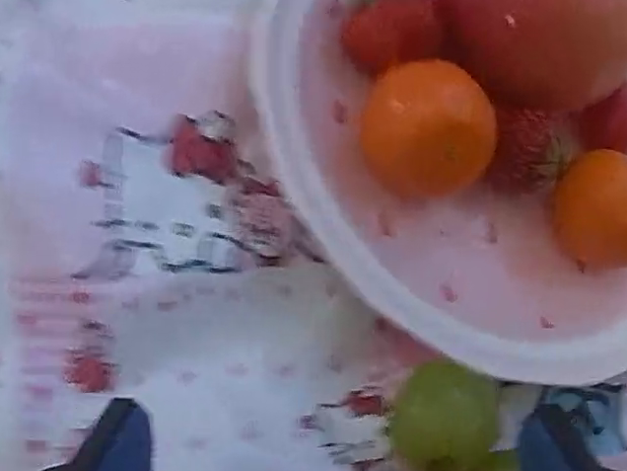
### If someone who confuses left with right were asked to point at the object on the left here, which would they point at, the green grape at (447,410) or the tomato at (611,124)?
the tomato

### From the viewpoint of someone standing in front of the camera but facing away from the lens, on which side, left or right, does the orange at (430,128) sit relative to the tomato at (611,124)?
left

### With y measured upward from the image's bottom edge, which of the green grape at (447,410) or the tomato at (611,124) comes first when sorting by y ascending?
the green grape

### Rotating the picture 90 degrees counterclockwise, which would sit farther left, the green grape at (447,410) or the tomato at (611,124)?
the tomato

